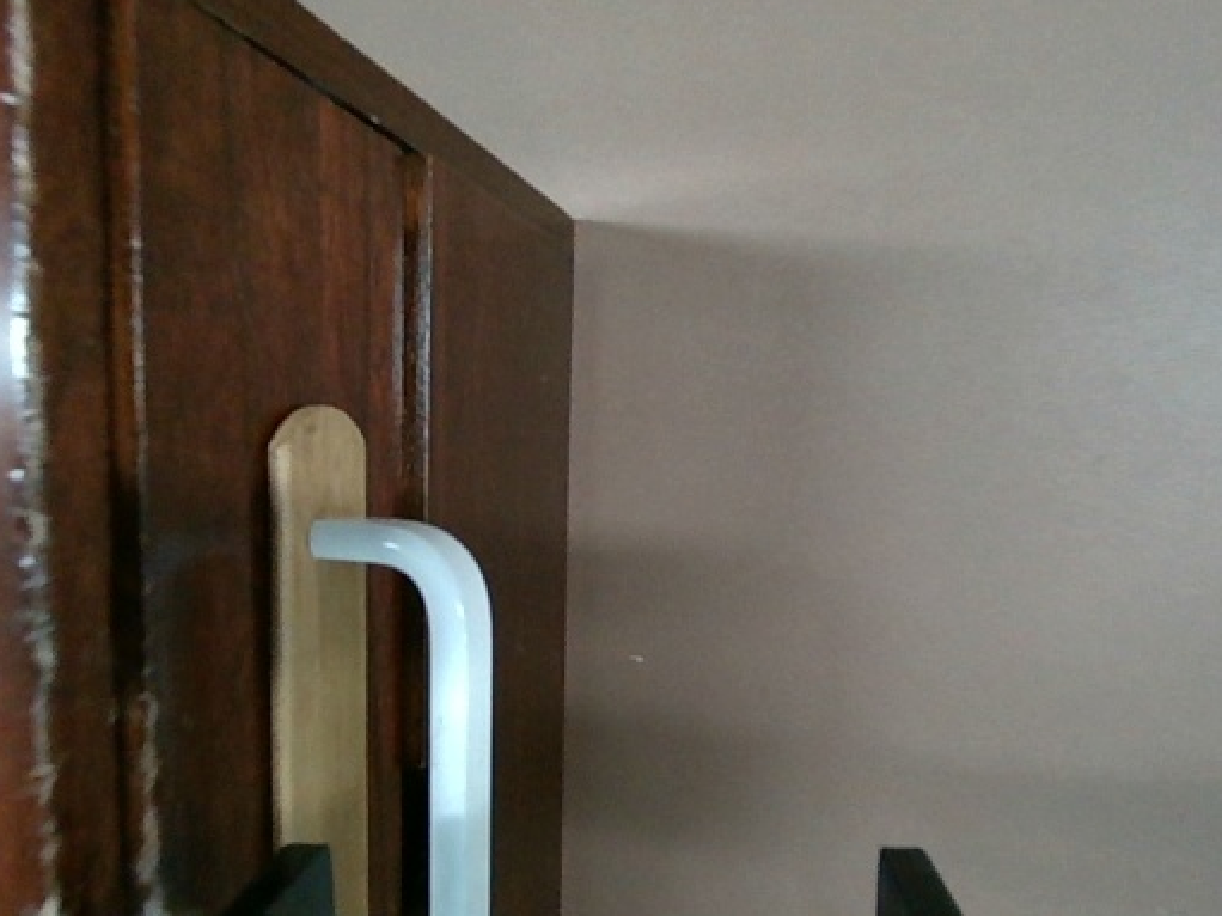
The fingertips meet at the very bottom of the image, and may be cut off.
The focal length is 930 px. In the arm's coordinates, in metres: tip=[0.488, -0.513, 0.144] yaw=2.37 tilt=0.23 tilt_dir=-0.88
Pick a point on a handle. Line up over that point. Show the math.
Handle: at (457, 800)
Where the gripper would land: (736, 702)
Offset right in the image ≈ -0.027 m
Offset up in the image ≈ 0.017 m (measured in the arm's xy plane; from this camera angle, the point appears below the landing spot)
Image right, in the arm's axes = (cos(yaw), sin(yaw)) = (cos(2.37), sin(2.37)) = (-0.717, 0.697)
Image up, in the arm's axes = (-sin(yaw), cos(yaw)) = (-0.697, -0.717)
Move = offset right · image right + offset up · image up = -0.027 · (-0.717, 0.697) + 0.017 · (-0.697, -0.717) = (0.008, -0.031) m
New position = tip + move = (0.488, -0.513) + (0.008, -0.031) = (0.496, -0.544) m
Distance to move = √(0.008² + (-0.031)²) = 0.032 m
Lined up before moving (within 0.02 m)? 0.032 ≥ 0.02, so no
